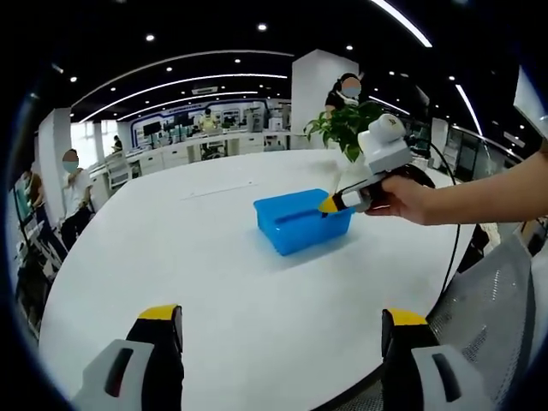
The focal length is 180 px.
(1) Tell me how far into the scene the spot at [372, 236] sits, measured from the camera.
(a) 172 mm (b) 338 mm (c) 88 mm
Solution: (b)
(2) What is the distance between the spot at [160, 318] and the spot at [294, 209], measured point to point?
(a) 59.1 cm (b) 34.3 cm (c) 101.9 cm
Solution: (b)
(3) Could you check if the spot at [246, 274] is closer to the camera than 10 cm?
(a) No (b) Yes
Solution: (a)
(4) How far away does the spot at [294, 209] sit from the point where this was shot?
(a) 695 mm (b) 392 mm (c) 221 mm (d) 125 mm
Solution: (b)
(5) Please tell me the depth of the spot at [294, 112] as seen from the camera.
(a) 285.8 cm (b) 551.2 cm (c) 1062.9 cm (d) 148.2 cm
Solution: (a)
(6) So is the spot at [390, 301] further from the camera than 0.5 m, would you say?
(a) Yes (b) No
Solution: (b)
